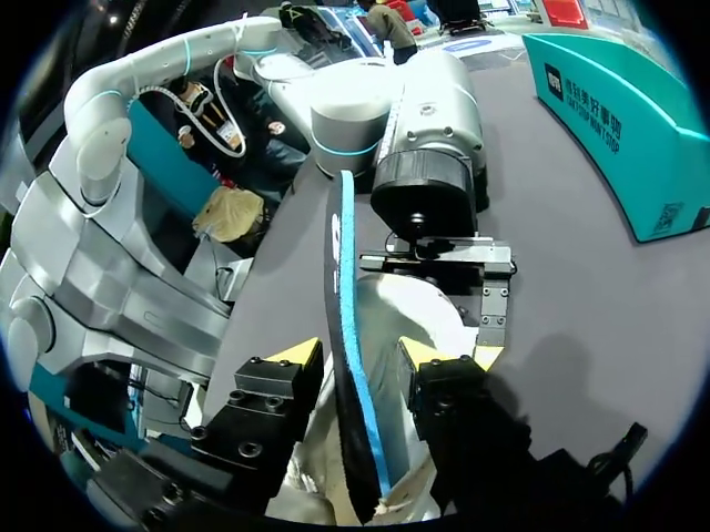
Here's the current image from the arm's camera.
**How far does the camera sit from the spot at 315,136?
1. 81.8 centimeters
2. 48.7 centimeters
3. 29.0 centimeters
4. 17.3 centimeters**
3. 29.0 centimeters

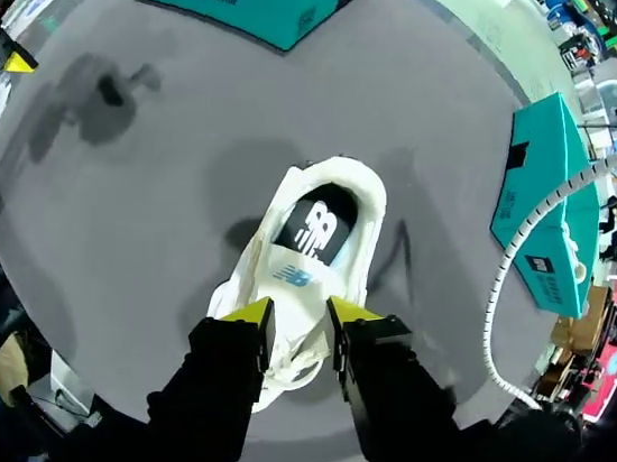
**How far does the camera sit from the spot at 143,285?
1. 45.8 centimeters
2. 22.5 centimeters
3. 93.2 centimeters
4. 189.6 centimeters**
2. 22.5 centimeters

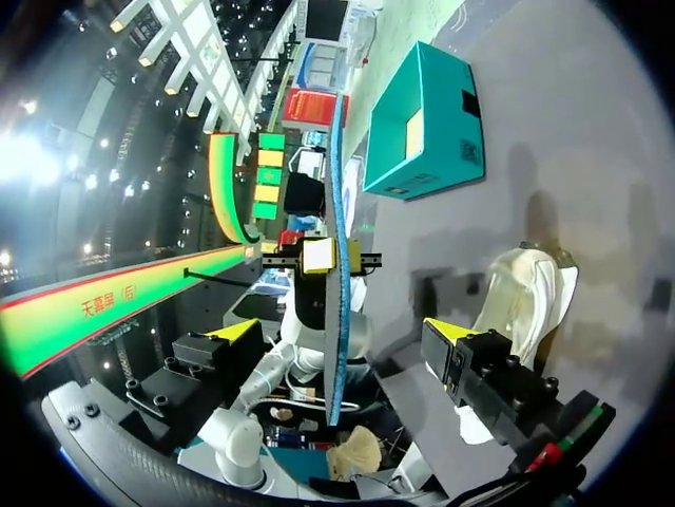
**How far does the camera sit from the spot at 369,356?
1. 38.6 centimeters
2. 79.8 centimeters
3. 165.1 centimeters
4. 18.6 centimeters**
2. 79.8 centimeters

